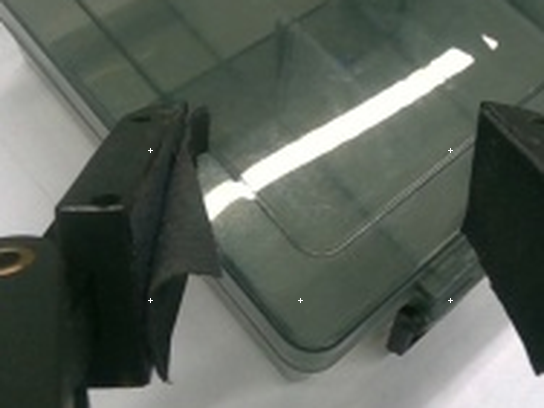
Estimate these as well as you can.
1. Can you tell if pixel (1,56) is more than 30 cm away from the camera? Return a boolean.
false
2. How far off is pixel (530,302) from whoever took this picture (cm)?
about 8.7 cm
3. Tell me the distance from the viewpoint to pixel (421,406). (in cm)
about 15.4 cm
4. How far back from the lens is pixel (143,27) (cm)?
about 14.3 cm
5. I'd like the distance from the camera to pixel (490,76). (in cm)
about 14.5 cm
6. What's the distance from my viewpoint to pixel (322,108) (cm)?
about 13.9 cm
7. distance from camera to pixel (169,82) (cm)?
about 13.6 cm
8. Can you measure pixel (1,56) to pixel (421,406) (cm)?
about 15.6 cm
